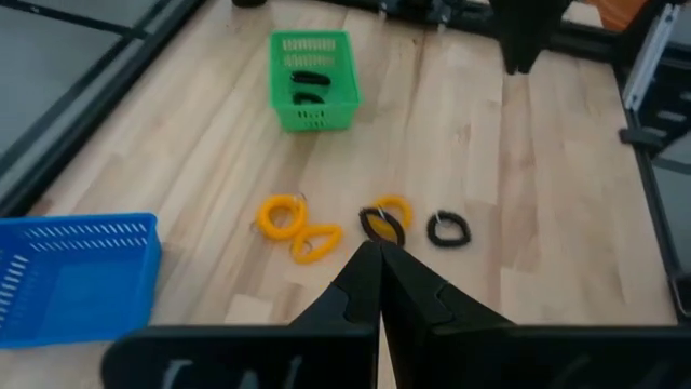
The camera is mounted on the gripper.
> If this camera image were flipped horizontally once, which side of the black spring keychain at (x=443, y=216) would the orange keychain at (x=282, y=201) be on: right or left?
right
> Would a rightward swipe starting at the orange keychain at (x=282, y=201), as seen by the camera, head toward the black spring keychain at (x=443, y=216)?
yes
